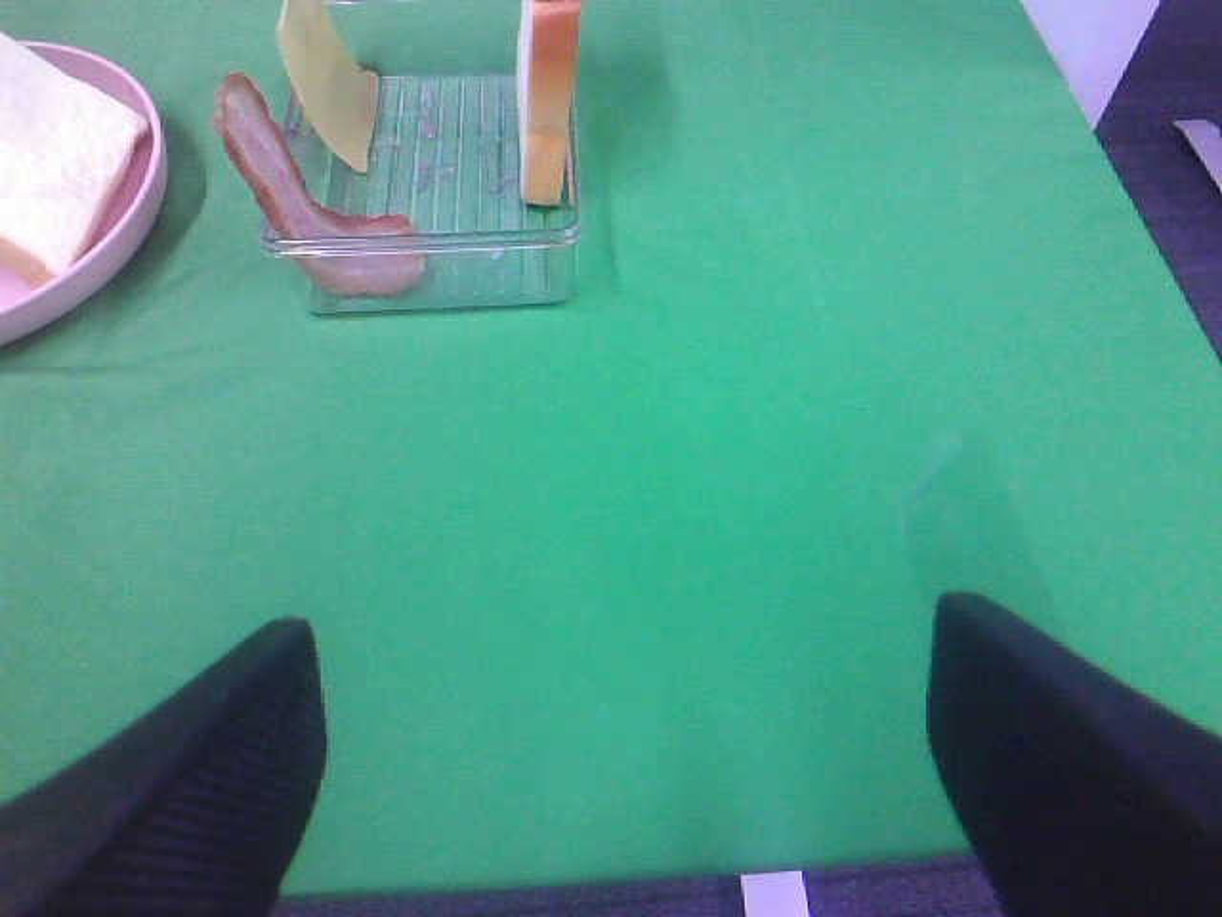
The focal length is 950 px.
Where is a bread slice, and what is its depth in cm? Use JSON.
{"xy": [548, 33], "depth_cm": 38.9}
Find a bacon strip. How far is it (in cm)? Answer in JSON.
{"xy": [256, 144], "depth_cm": 39.1}
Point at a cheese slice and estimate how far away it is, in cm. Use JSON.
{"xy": [337, 94], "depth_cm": 47.9}
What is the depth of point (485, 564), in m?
0.37
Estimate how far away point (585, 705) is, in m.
0.34
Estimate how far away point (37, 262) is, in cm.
42.5
